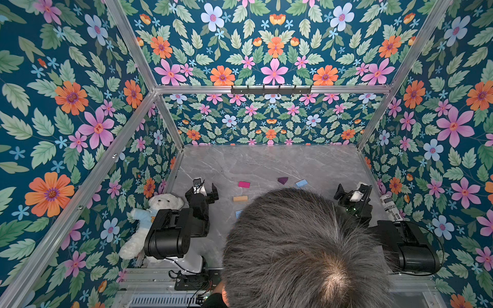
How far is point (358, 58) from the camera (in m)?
0.849
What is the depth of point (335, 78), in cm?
92.0
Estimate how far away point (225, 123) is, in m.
1.130
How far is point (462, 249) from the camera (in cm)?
64.3
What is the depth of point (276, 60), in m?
0.854
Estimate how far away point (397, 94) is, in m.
0.941
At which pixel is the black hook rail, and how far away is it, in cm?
(263, 90), 92.5 cm
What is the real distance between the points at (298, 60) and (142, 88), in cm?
73.9
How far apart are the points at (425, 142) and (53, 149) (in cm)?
128.6
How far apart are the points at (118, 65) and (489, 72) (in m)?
1.265
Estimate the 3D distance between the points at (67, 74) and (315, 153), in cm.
113.2
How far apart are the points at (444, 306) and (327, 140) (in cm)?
90.9
